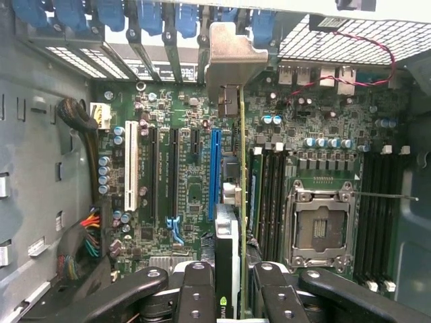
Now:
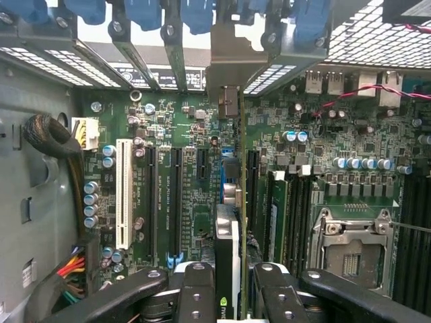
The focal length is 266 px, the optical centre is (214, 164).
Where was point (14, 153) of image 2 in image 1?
[51, 126]
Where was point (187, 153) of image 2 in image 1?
[183, 133]
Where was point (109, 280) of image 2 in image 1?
[118, 239]
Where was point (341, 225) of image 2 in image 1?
[311, 194]
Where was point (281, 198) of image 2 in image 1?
[259, 169]
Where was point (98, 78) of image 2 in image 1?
[112, 71]
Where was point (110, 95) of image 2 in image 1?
[120, 85]
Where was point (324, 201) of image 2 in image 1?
[297, 174]
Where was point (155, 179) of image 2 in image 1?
[156, 154]
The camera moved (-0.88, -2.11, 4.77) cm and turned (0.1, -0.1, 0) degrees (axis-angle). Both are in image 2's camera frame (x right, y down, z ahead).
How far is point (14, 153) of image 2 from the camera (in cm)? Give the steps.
Match in image 1: (51, 126)
Lens distortion: small
Without the rotation = (51, 126) rotated by (-0.1, 0.1, 0) degrees = (52, 127)
Parallax in x = 52 - 14 = 38 px
Pixels from centre = 52 - 214 = -162 px
Depth = (focal length * move right - pixels from centre * move ahead) / parallax = (266 * (-0.88) - (-162) * 4.77) / 38 = (-234.08 - (-772.74)) / 38 = 538.66 / 38 = 14.2 cm
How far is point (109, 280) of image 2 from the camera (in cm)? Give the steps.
Match in image 1: (118, 239)
Lens distortion: small
Without the rotation = (118, 239) rotated by (-0.1, 0.1, 0) degrees = (118, 239)
Parallax in y = 239 - 280 = -41 px
Pixels from centre = 239 - 164 = 75 px
Depth = (focal length * move down - pixels from centre * move ahead) / parallax = (266 * (-2.11) - 75 * 4.77) / (-41) = (-561.26 - 357.75) / (-41) = -919.01 / (-41) = 22.4 cm
